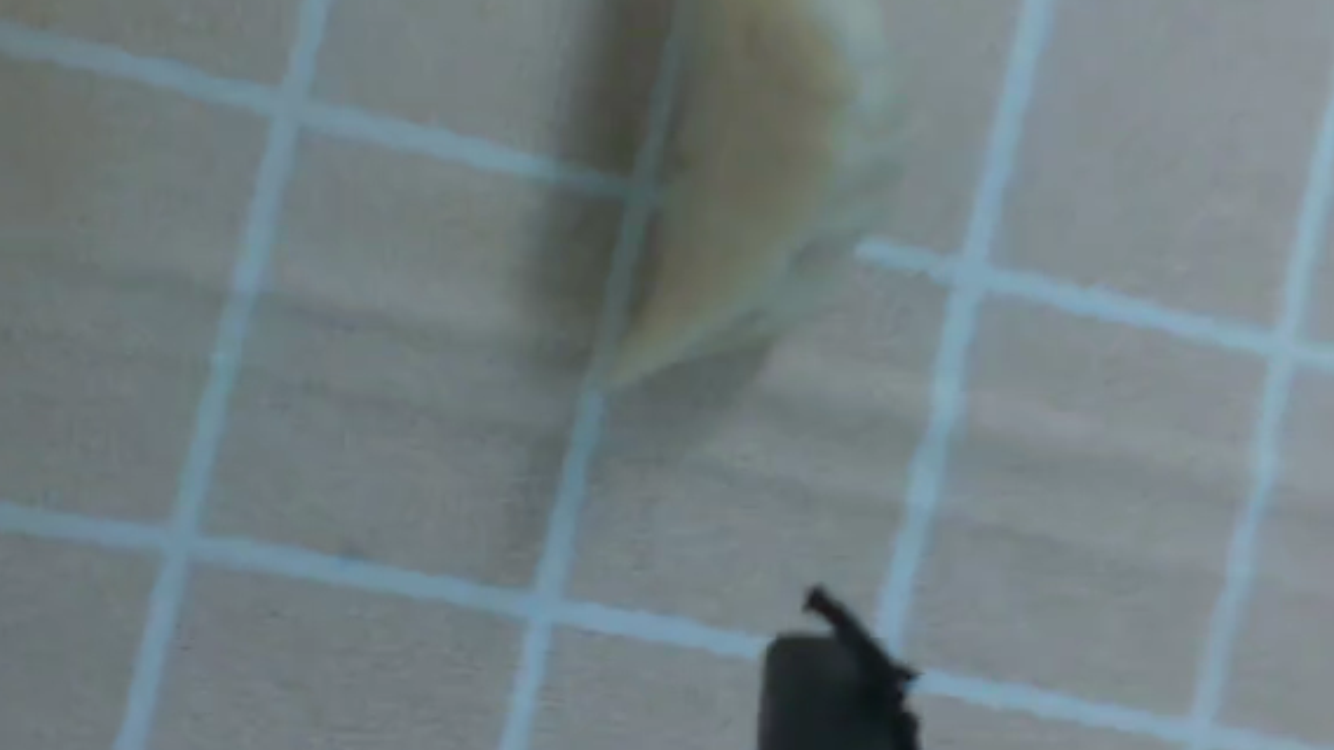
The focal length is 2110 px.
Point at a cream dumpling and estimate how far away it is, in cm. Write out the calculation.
Location: (751, 116)
Endpoints: (675, 120), (904, 138)
Size in the image = √((904 − 675)² + (138 − 120)²) = 230 px
Physical size ≈ 2.8 cm
Depth = focal length × physical size / size in the image = 2110 × 2.8 / 230 = 25.7 cm
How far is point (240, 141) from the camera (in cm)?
22.9
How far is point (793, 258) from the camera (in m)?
0.243
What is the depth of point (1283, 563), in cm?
25.7
